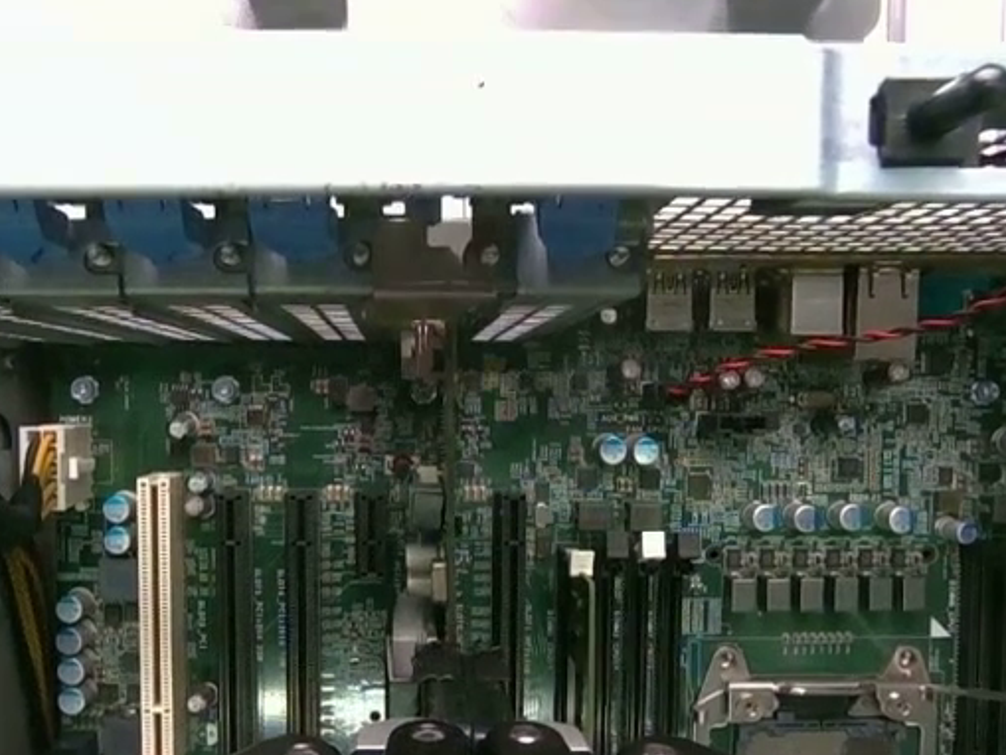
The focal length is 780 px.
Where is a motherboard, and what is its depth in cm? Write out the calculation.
Pixel: (718, 564)
Opposite edges: (57, 546), (960, 578)
Span in the image = √((960 - 57)² + (578 - 546)²) = 904 px
Real span ≈ 27.4 cm
Depth = focal length · real span / span in the image = 780 · 27.4 / 904 = 23.6 cm
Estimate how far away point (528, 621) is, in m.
0.233
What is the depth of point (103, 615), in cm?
23.1
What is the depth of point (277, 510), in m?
0.232
